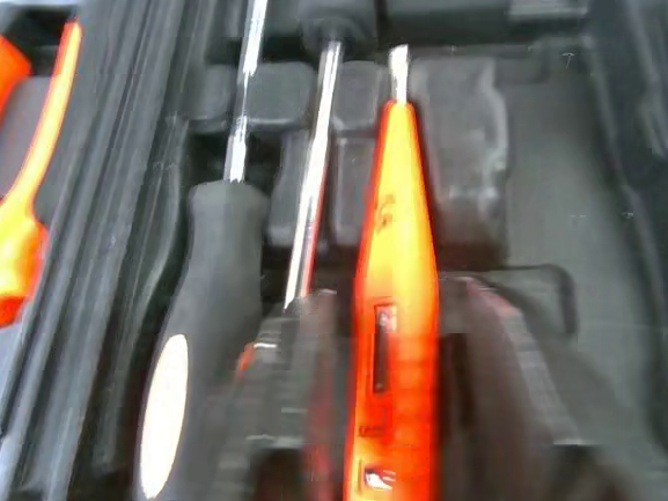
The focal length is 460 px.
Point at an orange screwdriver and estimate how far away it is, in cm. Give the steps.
Location: (390, 348)
Edges: (353, 324), (438, 325)
Size in pixels = √((438 - 353)² + (325 - 324)²) = 85 px
Physical size ≈ 1.7 cm
Distance = focal length × physical size / size in pixels = 460 × 1.7 / 85 = 9.2 cm
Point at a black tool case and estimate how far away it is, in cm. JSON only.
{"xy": [635, 233], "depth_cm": 11.3}
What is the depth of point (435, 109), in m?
0.109
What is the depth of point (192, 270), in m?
0.102
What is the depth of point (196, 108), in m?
0.121
